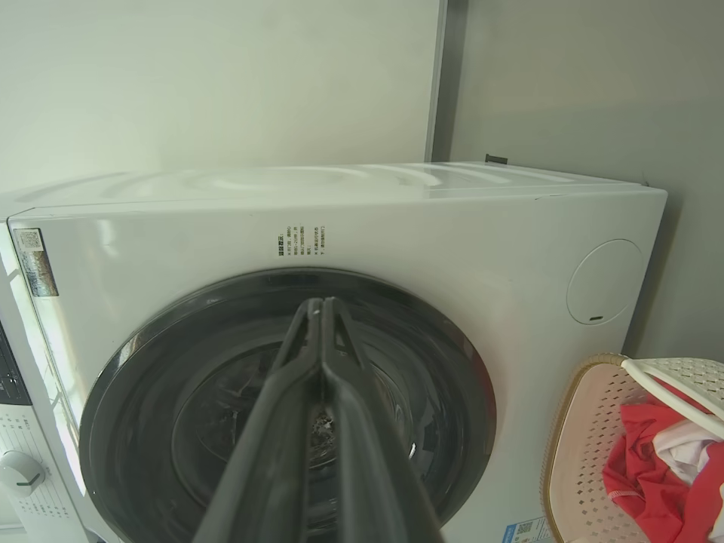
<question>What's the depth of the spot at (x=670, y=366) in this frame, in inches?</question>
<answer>15.0 inches</answer>
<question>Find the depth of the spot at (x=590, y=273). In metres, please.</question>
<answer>0.458 metres</answer>
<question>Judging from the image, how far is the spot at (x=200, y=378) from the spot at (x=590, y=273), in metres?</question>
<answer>0.477 metres</answer>
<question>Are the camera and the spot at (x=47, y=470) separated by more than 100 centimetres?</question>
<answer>nope</answer>
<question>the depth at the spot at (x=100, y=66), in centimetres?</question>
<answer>76.7 centimetres</answer>
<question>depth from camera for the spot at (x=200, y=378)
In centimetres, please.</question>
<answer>41.3 centimetres</answer>
